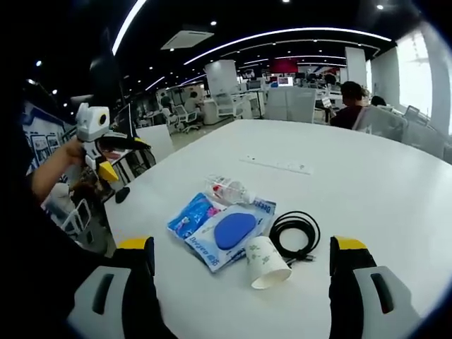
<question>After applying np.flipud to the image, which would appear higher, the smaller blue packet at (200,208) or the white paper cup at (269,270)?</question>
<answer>the white paper cup</answer>
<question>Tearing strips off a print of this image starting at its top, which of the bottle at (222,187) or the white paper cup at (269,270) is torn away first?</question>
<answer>the bottle</answer>
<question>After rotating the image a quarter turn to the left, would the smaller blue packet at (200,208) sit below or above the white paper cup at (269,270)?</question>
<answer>below</answer>
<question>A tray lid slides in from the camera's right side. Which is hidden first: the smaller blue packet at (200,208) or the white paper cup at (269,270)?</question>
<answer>the white paper cup</answer>
